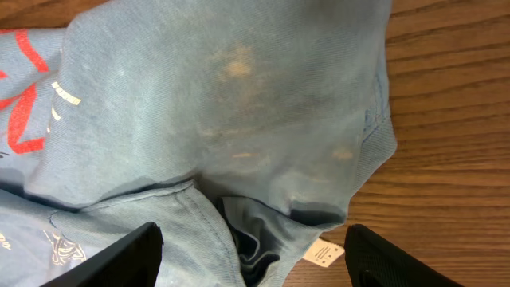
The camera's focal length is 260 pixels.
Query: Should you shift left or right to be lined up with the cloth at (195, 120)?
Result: To reach the cloth at (195, 120), the hand has to go left.
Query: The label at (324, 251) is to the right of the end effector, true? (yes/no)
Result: Yes.
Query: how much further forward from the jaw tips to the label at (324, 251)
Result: For the fingertips to be even with the label at (324, 251), the arm must advance 2.8 in.
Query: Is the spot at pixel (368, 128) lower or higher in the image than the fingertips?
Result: The spot at pixel (368, 128) is higher in the image.
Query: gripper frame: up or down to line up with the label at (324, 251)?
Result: To aim directly at the label at (324, 251), the end effector must shift, in its own frame, down.
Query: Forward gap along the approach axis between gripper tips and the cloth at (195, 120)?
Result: Moving straight along its axis, the tool tip reaches the level of the cloth at (195, 120) after 2.5 in.
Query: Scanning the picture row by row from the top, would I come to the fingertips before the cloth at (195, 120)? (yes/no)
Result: No.
